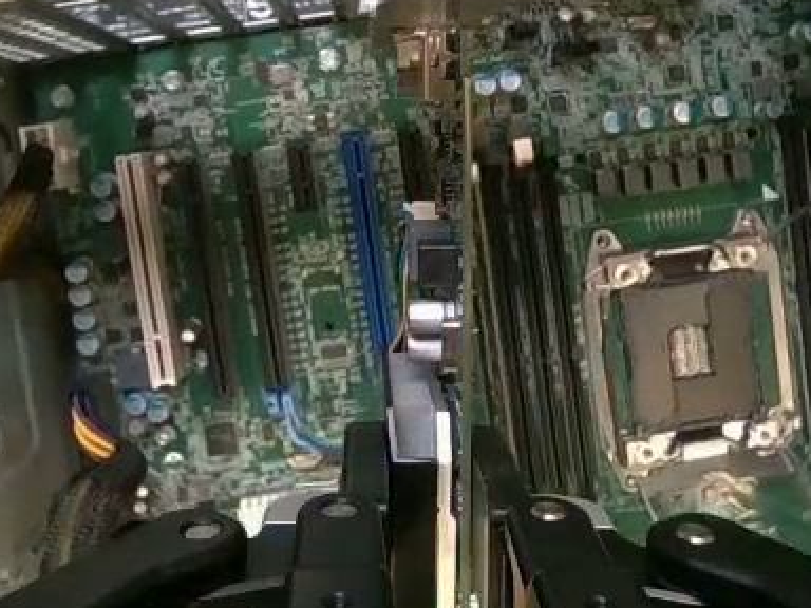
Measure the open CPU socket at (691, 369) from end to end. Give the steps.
Actual size ≈ 8.2 cm
Opposite edges: (675, 248), (704, 464)
Size in pixels = √((704 − 675)² + (464 − 248)²) = 218 px
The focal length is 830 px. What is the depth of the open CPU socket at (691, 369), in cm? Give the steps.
Depth = focal length × actual size / size in pixels = 830 × 8.2 / 218 = 31.2 cm
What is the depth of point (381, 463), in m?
0.128
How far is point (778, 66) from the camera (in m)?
0.312
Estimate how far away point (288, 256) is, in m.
0.313
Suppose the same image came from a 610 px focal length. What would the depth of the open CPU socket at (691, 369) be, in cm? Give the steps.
Depth = focal length × actual size / size in pixels = 610 × 8.2 / 218 = 22.9 cm
